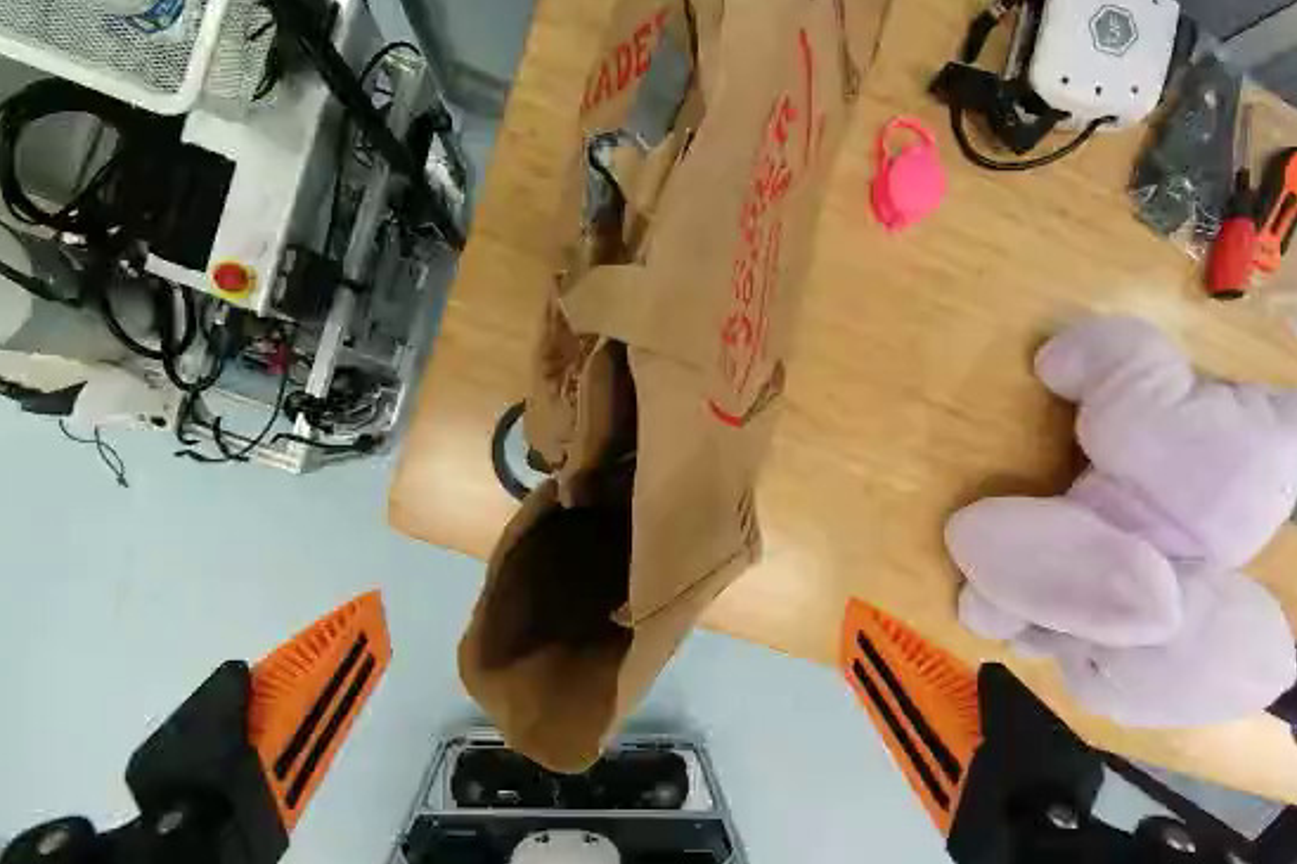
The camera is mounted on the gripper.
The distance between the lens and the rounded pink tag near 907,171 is 43.0 centimeters.
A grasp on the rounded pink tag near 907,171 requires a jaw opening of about 5.4 centimeters.
